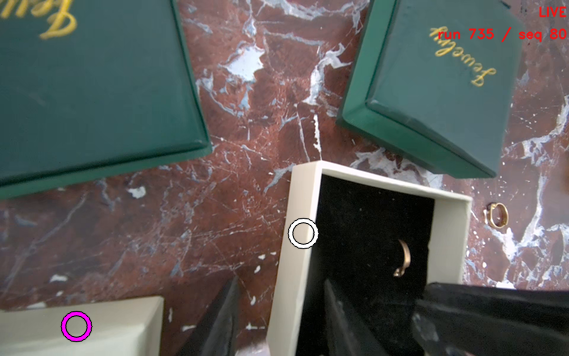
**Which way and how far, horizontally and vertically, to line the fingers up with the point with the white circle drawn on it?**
Right: 0.3 in and up: 1.3 in

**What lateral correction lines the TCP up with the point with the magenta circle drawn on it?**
Left: 2.9 in

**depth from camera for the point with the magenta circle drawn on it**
2.8 in

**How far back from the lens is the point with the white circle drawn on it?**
3.1 in

